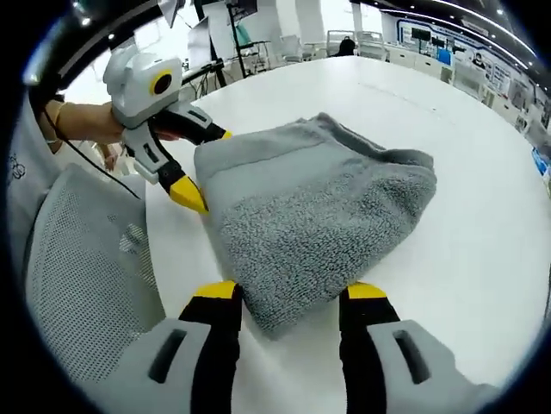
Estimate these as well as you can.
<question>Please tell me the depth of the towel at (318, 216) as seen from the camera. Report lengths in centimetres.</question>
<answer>11.3 cm.</answer>
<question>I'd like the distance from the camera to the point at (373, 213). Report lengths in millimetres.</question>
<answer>104 mm.</answer>
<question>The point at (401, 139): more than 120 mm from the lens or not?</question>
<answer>Yep.</answer>
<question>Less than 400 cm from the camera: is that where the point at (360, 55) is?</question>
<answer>Yep.</answer>
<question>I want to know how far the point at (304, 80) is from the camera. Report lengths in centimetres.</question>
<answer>46.8 cm.</answer>
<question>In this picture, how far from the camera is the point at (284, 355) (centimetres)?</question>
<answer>9.8 cm.</answer>
